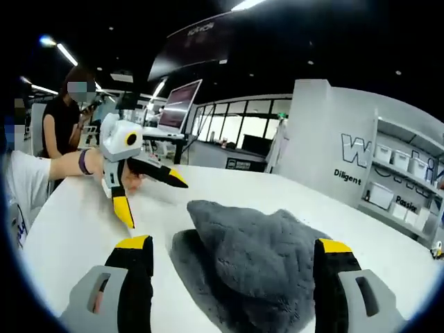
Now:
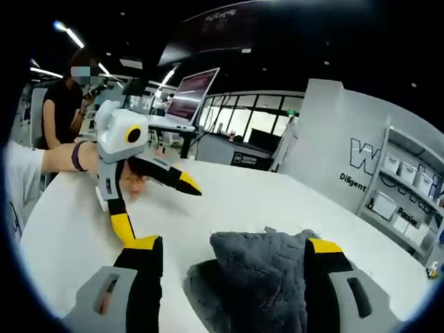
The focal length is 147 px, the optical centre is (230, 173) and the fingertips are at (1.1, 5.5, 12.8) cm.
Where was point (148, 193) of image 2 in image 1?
[144, 190]
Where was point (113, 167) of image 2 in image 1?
[115, 165]
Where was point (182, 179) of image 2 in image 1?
[171, 174]
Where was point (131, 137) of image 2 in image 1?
[129, 141]
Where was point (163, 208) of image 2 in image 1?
[157, 201]
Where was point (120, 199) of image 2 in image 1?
[121, 187]
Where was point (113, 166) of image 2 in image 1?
[115, 165]
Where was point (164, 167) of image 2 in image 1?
[156, 165]
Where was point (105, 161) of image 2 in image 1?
[109, 161]
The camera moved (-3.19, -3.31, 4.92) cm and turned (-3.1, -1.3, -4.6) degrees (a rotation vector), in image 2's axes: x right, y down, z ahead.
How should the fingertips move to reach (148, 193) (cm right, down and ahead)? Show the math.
Same point in image 1: (144, 190)
Lens distortion: noticeable, but triangulation still works here
Without the rotation = (144, 190) rotated by (3.1, 1.3, 4.6) degrees = (148, 175)
Disparity in y = 175 - 193 = -18 px
Pixels from centre = 175 - 173 = 2 px
Depth = (focal length * move down - pixels from centre * move ahead) / disparity = (147 * (-3.31) - 2 * 4.92) / (-18) = (-486.57 - 9.84) / (-18) = -496.41 / (-18) = 27.6 cm
Right of the camera ~ -17.4 cm
Down from the camera ~ 4.4 cm
From the fingertips = (right, down, depth) - fingertips = (-17.4, 4.4, 27.6) - (1.1, 5.5, 12.8) = (-18.5, -1.1, 14.8) cm
Between the fingers? no
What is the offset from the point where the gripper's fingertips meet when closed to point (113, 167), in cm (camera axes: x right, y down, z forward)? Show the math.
Same point in image 1: (115, 165)
Lens distortion: too large to triangulate
Depth ~ 14.4 cm
Right of the camera ~ -14.9 cm
Down from the camera ~ -0.7 cm
From the fingertips = (right, down, depth) - fingertips = (-14.9, -0.7, 14.4) - (1.1, 5.5, 12.8) = (-16.0, -6.2, 1.6) cm
Between the fingers? no
